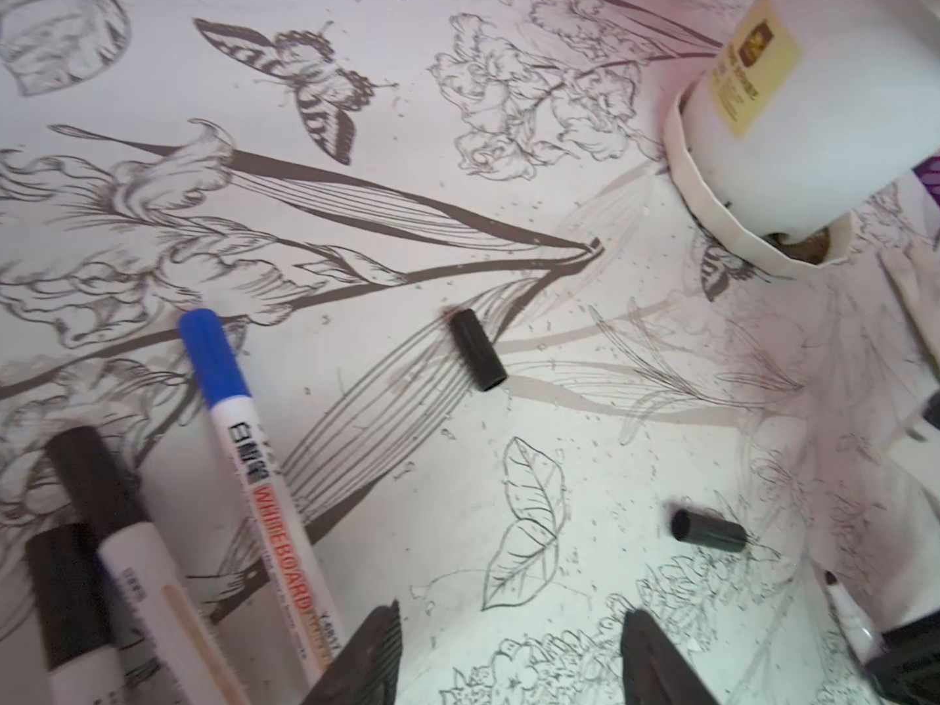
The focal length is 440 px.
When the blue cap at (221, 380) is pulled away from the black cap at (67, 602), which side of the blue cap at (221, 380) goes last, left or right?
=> left
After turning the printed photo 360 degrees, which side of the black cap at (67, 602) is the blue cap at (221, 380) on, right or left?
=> right
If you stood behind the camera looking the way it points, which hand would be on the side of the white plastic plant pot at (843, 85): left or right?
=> right
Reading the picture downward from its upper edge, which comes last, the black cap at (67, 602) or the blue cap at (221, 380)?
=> the black cap
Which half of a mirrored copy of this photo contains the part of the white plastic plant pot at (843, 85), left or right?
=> left
